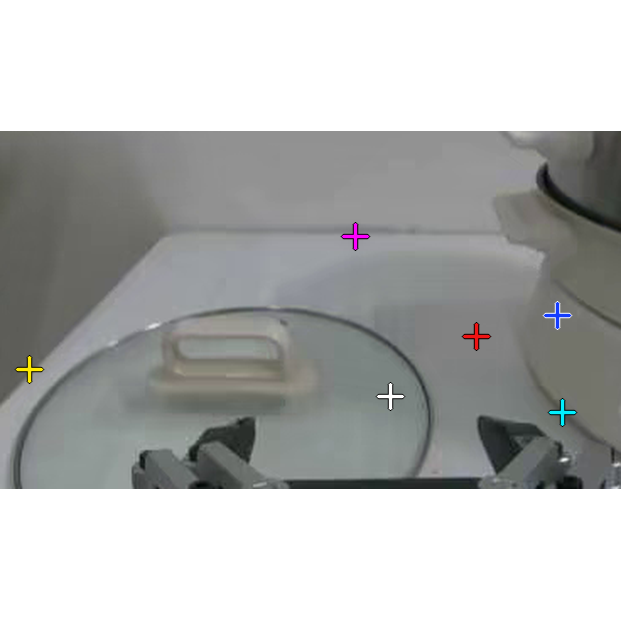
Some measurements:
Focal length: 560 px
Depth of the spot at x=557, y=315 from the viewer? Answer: 36.3 cm
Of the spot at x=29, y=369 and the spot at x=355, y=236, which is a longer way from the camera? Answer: the spot at x=29, y=369
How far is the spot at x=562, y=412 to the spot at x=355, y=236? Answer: 37.2 cm
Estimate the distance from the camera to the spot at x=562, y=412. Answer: 39.1 cm
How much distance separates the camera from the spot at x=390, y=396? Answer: 41.2 cm
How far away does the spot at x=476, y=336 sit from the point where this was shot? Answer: 48.5 cm
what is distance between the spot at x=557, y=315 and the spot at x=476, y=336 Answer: 12.4 cm
